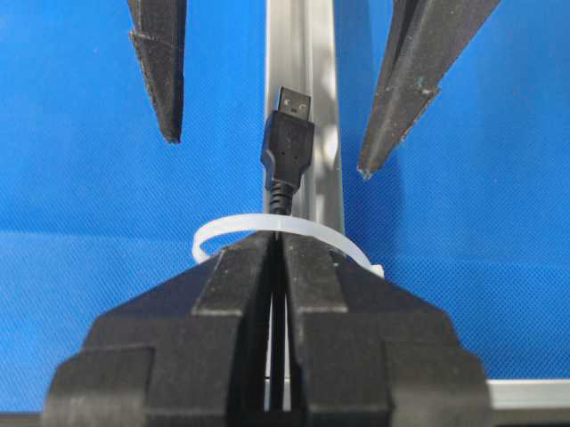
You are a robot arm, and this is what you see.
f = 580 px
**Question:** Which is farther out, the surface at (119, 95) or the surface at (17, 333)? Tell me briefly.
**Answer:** The surface at (119, 95), I'd say.

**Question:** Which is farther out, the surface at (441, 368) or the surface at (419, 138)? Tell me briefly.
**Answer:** The surface at (419, 138), I'd say.

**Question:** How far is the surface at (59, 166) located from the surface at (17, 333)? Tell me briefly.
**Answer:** Somewhere around 0.075 m.

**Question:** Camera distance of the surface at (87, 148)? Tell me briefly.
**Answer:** Estimated at 0.257 m.

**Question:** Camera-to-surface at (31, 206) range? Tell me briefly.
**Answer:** Close to 0.244 m.

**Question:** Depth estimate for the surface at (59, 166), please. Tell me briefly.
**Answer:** 0.253 m from the camera.

